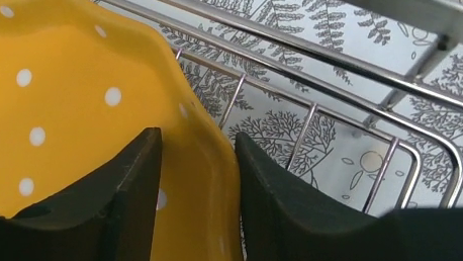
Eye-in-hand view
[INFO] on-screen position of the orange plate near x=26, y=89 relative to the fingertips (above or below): above
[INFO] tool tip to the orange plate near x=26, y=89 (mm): 73
